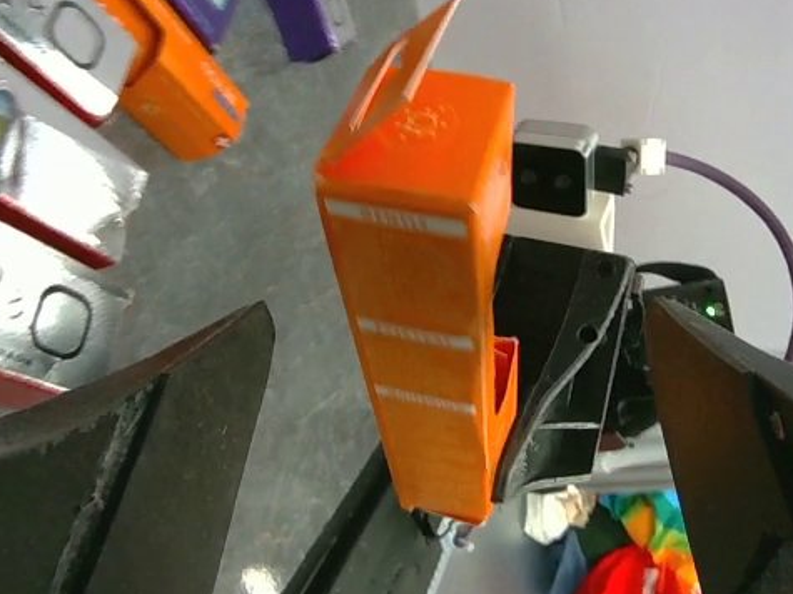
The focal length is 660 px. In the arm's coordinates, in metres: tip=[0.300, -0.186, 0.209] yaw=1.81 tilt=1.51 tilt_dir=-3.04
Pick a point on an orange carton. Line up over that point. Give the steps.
Orange carton: at (414, 161)
Going straight down, the gripper lands at: (456, 312)
Error right in the image ≈ -0.034 m
Error up in the image ≈ 0.018 m
Image right, in the arm's axes = (cos(yaw), sin(yaw)) = (cos(1.81), sin(1.81)) = (-0.237, 0.972)
Image up, in the arm's axes = (-sin(yaw), cos(yaw)) = (-0.972, -0.237)
Move = error right · image right + error up · image up = -0.034 · (-0.237, 0.972) + 0.018 · (-0.972, -0.237) = (-0.009, -0.037) m
New position = tip + move = (0.300, -0.186) + (-0.009, -0.037) = (0.291, -0.223) m
Distance to move = √((-0.009)² + (-0.037)²) = 0.038 m
Already lined up (within 0.02 m)? 0.038 ≥ 0.02, so no
